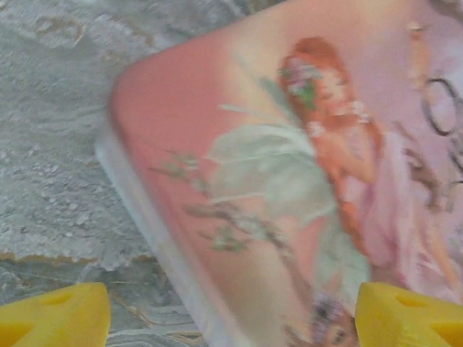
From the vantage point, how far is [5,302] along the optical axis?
15.6cm

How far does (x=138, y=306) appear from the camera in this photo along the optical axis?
0.18 meters

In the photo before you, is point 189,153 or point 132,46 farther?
point 132,46

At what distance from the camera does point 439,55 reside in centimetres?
16.5

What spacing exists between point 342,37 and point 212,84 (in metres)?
0.06

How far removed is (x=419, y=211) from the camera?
0.15 meters

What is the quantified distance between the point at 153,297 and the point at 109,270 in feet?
0.09

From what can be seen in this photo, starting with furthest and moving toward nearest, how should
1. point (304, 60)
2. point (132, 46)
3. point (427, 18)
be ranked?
point (132, 46), point (427, 18), point (304, 60)

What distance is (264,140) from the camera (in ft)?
0.40

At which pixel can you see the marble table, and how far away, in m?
[12,131], 0.162 m

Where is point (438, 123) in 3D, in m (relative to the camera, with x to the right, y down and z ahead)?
(0.094, -0.023, 0.162)

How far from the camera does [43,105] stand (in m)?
0.17

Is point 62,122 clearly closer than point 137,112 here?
No

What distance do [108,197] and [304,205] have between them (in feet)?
0.33

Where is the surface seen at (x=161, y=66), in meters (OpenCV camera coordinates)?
(-0.021, -0.032, 0.108)

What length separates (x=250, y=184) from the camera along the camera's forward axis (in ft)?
0.39

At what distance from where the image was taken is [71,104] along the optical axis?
174mm

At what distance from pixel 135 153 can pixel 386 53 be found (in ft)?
0.37
